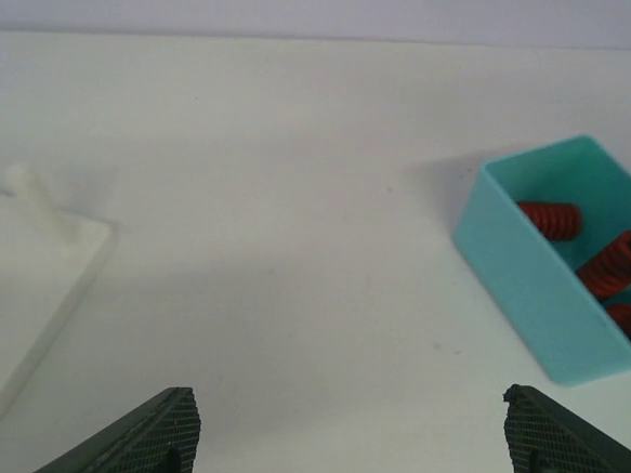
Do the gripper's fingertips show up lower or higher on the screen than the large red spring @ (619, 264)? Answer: lower
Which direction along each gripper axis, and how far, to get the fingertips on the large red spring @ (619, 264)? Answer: right by 6.6 inches, down by 1.6 inches, forward by 6.4 inches
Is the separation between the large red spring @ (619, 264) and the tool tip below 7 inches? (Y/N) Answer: N
